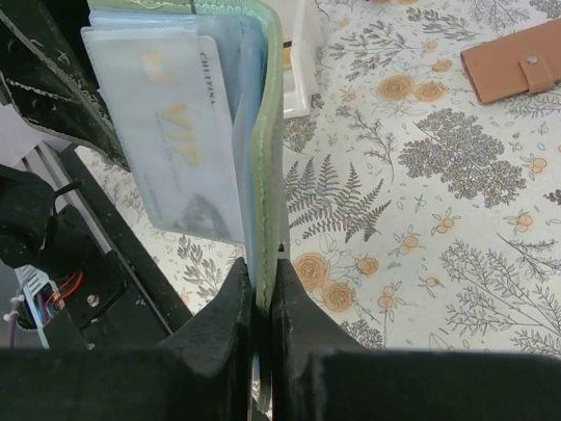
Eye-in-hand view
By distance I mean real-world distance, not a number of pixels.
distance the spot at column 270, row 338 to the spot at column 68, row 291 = 50 centimeters
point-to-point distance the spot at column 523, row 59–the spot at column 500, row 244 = 19 centimeters
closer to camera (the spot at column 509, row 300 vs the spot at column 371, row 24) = the spot at column 509, row 300
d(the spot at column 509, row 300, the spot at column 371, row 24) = 40 centimeters
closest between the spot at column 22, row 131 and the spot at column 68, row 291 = the spot at column 68, row 291
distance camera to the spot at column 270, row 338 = 10 centimeters
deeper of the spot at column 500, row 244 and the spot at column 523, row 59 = the spot at column 523, row 59
